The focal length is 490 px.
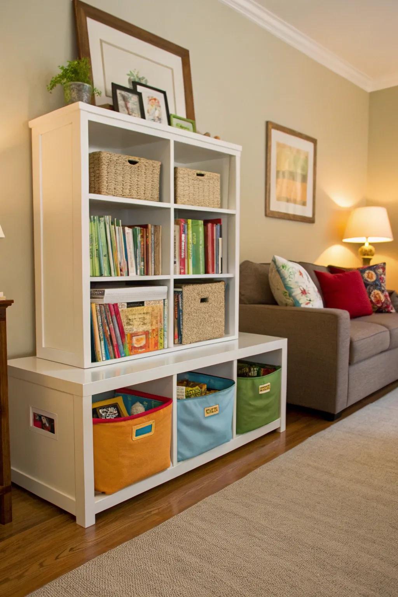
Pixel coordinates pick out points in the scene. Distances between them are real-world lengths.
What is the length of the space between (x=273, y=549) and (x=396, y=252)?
154 inches

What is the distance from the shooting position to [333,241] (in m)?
4.59

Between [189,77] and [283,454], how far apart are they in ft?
7.10

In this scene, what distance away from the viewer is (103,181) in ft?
6.36

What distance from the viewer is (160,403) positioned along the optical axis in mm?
1983

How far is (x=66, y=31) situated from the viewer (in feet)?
7.42

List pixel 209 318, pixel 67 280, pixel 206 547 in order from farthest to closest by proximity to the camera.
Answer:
pixel 209 318, pixel 67 280, pixel 206 547

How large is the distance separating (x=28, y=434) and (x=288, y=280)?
1763 mm

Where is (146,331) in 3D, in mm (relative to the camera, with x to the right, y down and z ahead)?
(-227, 142, 2100)

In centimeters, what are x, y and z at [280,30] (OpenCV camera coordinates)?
(60, -199, 362)

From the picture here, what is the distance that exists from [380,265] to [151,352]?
8.53 feet

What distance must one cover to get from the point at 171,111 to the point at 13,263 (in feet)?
4.14

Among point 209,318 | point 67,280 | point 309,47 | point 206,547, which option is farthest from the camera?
point 309,47

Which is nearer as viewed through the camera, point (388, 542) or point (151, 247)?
point (388, 542)

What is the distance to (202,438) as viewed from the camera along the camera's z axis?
210 cm

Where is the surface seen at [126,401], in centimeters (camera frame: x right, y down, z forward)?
(-31, 45, 211)

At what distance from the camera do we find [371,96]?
491 centimetres

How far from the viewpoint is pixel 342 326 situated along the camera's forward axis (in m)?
2.66

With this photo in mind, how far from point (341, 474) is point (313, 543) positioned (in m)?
0.57

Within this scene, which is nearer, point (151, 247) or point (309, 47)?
point (151, 247)

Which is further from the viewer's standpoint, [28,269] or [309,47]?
[309,47]

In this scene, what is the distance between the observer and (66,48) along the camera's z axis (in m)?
2.26

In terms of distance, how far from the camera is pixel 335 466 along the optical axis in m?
2.15
